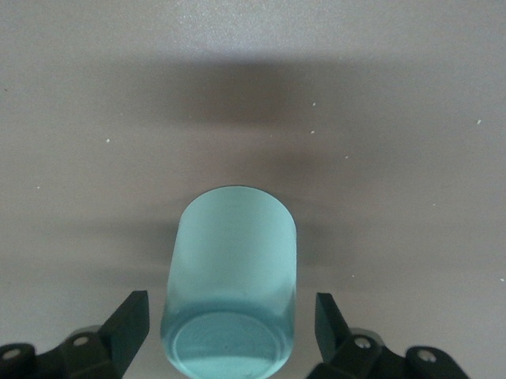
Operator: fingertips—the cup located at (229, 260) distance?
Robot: 41 mm
